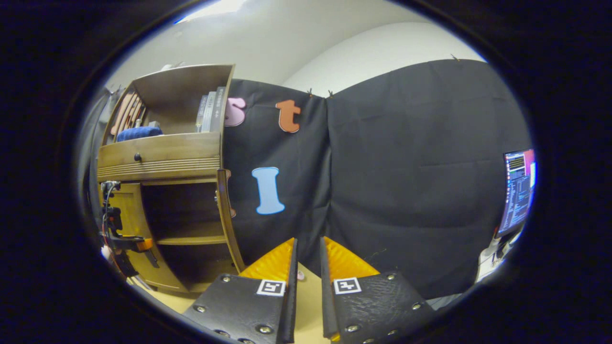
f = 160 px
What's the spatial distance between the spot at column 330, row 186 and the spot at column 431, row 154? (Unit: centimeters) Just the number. 71.9
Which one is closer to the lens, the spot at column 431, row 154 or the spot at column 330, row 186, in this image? spot at column 431, row 154
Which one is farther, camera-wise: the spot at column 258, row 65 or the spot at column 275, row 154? spot at column 258, row 65
